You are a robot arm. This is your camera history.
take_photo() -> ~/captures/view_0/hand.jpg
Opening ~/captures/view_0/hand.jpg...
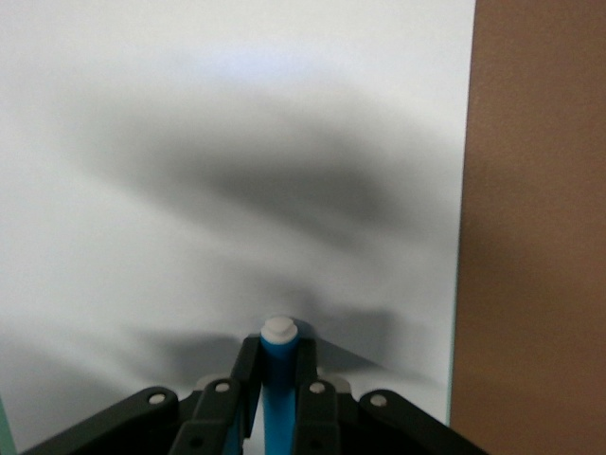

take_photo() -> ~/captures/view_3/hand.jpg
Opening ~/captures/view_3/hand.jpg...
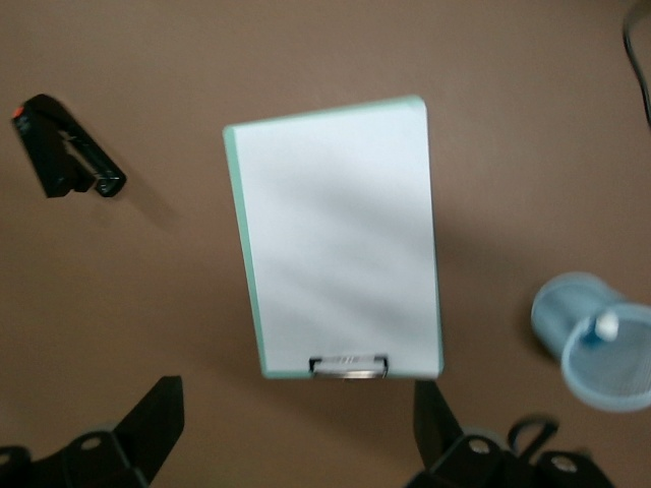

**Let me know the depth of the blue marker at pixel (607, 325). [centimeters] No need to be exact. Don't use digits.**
thirty centimetres

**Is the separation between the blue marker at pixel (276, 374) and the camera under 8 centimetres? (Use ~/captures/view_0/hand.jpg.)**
no

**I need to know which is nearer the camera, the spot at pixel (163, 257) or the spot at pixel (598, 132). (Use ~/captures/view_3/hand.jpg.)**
the spot at pixel (598, 132)

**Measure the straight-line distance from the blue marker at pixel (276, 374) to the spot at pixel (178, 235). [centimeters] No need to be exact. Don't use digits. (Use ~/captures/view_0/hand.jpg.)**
seven centimetres

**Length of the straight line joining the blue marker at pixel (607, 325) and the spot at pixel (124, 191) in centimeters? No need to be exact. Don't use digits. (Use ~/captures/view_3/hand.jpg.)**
fifty-two centimetres

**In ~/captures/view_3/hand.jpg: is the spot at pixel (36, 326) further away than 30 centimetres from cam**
yes

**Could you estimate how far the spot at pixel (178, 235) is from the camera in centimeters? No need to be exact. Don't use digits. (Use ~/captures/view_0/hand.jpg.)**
fifteen centimetres

